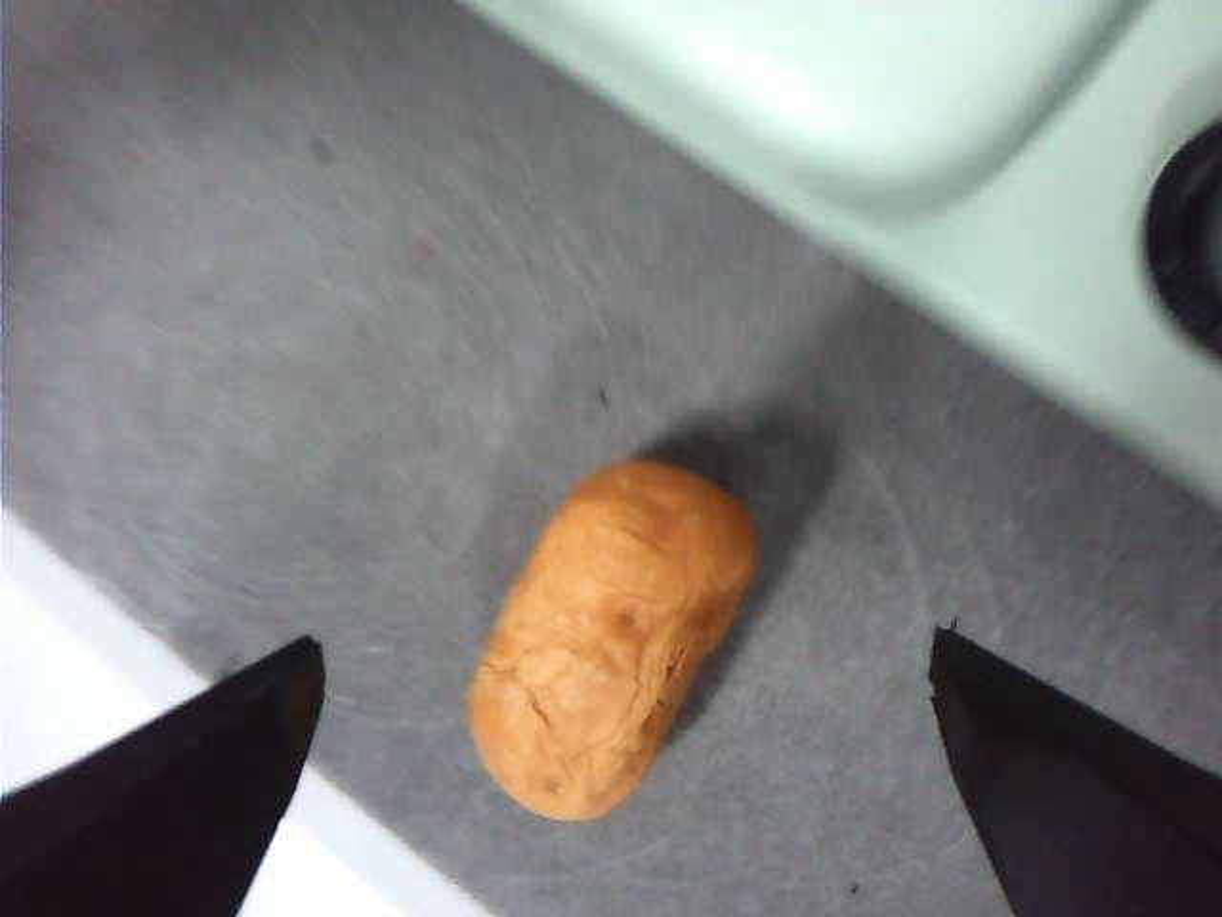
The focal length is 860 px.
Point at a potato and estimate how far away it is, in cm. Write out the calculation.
Pixel: (611, 660)
Edge pixels: (512, 797), (696, 473)
Apparent size = sqrt((696 - 512)^2 + (797 - 473)^2) = 373 px
True size: about 8.8 cm
Depth = focal length * true size / apparent size = 860 * 8.8 / 373 = 20.3 cm
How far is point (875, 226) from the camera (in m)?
0.173
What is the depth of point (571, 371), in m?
0.234
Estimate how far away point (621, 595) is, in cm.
18.7
